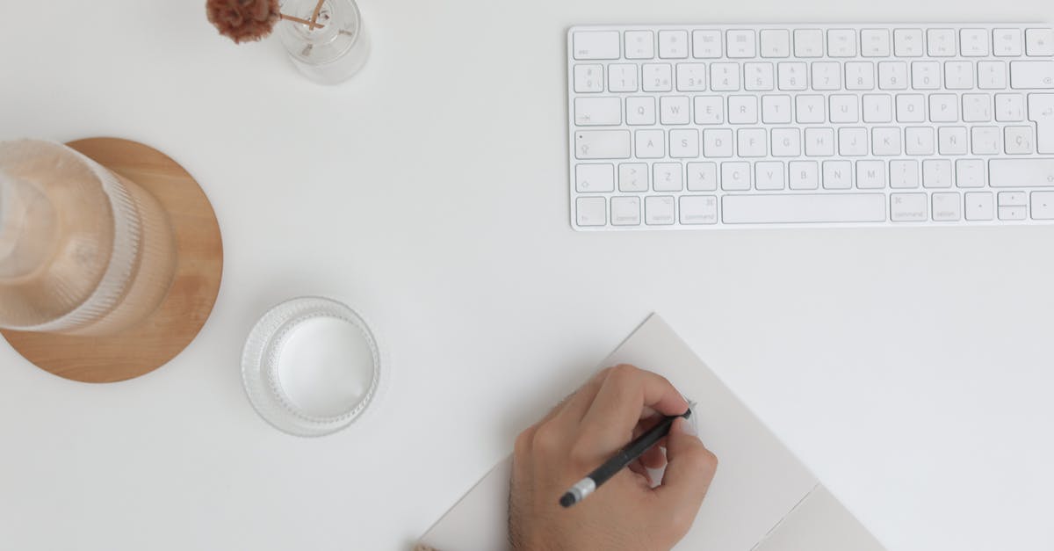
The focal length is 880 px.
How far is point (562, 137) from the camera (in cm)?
50.9
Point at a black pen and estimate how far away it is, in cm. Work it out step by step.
Location: (620, 460)
Edges: (559, 503), (690, 408)
Size in the image = √((690 - 559)² + (503 - 408)²) = 162 px
True size ≈ 8.3 cm
Depth = focal length · true size / size in the image = 880 · 8.3 / 162 = 45.1 cm
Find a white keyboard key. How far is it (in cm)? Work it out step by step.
Location: (803, 208)
Edges: (721, 210), (884, 206)
Size in the image = √((884 - 721)² + (210 - 206)²) = 163 px
True size ≈ 9.3 cm
Depth = focal length · true size / size in the image = 880 · 9.3 / 163 = 50.2 cm
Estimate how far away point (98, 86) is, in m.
0.51
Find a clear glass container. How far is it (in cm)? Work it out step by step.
Location: (311, 366)
Edges: (247, 394), (375, 339)
Size in the image = √((375 - 247)² + (394 - 339)²) = 139 px
True size ≈ 7.9 cm
Depth = focal length · true size / size in the image = 880 · 7.9 / 139 = 50.0 cm
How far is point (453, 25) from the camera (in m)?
0.51
